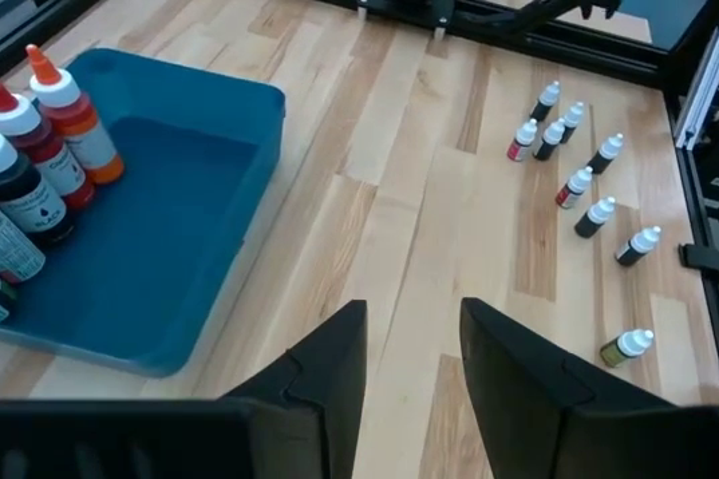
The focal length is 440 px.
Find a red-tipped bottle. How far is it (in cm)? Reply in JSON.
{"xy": [10, 113], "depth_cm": 28.7}
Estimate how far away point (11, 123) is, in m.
0.287
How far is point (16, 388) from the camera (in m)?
0.285
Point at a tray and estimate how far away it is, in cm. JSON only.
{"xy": [114, 305], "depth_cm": 32.4}
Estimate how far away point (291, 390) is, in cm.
6.2
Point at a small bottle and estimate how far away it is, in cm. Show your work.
Position in the image: (67, 107)
Endpoints: (54, 126), (89, 100)
Size in the image = sqrt((89 - 54)^2 + (126 - 100)^2) = 44 px
Real size ≈ 3.2 cm
Distance = focal length * real size / size in the image = 440 * 3.2 / 44 = 32.0 cm
